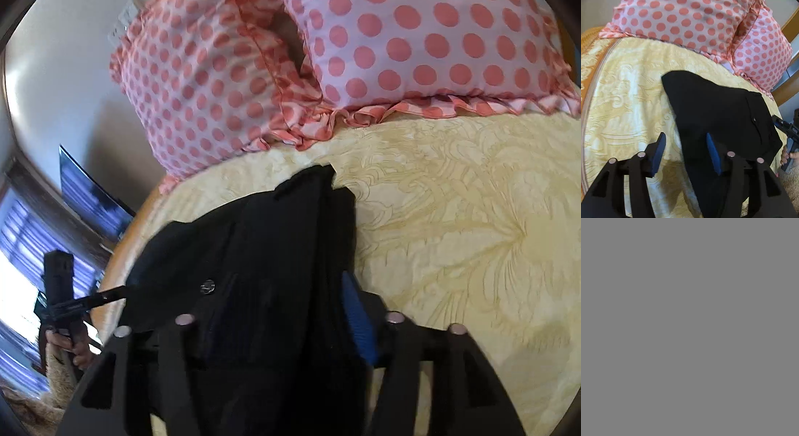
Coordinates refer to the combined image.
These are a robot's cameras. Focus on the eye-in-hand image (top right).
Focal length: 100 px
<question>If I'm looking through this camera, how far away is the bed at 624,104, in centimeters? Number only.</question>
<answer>13.7</answer>
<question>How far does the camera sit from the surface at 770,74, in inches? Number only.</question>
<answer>15.4</answer>
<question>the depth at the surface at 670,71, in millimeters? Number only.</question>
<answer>197</answer>
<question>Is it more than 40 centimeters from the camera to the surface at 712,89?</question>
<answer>No.</answer>
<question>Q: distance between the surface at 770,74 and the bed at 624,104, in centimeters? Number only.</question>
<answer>60.7</answer>
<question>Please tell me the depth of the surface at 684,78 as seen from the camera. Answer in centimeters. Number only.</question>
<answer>19.2</answer>
